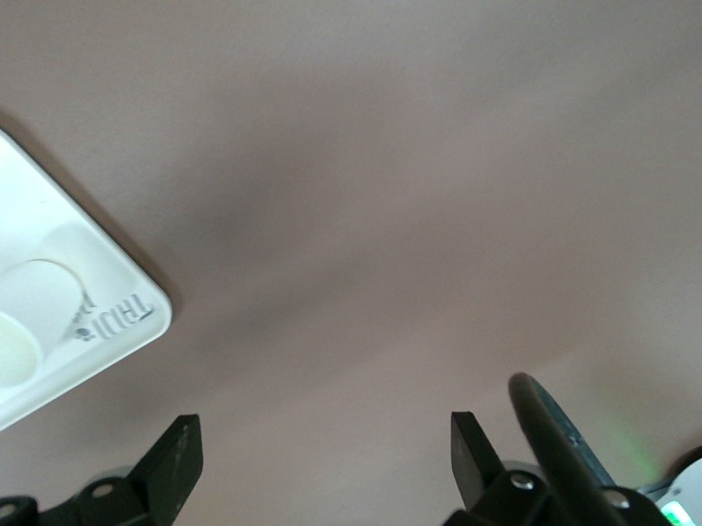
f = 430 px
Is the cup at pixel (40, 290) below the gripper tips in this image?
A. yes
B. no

B

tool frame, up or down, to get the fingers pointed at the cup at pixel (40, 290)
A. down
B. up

B

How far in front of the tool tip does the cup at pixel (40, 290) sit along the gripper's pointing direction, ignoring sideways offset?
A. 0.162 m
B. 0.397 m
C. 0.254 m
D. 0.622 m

A

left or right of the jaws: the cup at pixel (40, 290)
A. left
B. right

A

